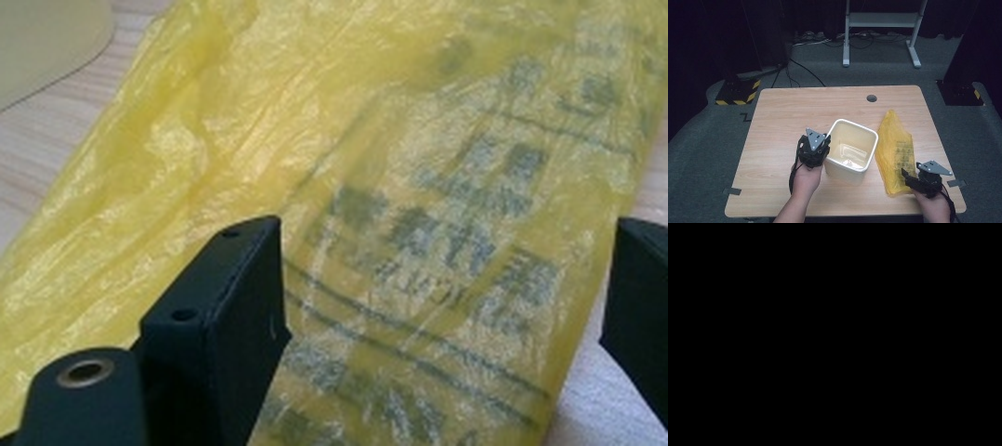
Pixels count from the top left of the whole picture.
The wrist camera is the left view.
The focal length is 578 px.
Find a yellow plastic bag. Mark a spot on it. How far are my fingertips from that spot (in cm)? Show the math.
Where the fingertips would meet: at (441, 251), depth: about 11.2 cm
Yellow plastic bag: at (419, 165), depth: about 14.5 cm
Ahead = object depth - fingertip depth = 14.5 - 11.2 = 3.3 cm
Right of the fingertips: about -0.3 cm
Down from the fingertips: about -1.9 cm
Total distance = sqrt(ahead^2 + right^2 + down^2) = sqrt(3.3^2 + (-0.3)^2 + (-1.9)^2) = 3.8 cm
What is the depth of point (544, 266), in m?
0.13
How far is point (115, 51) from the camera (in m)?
0.18
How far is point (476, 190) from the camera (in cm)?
14.0
